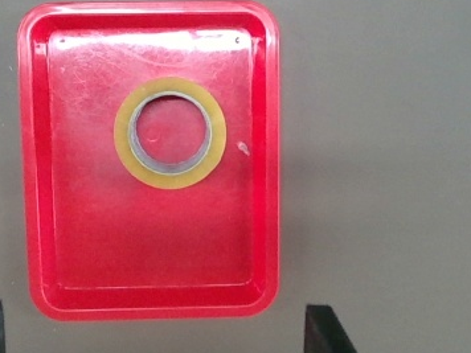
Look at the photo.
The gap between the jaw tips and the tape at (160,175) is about 348mm.
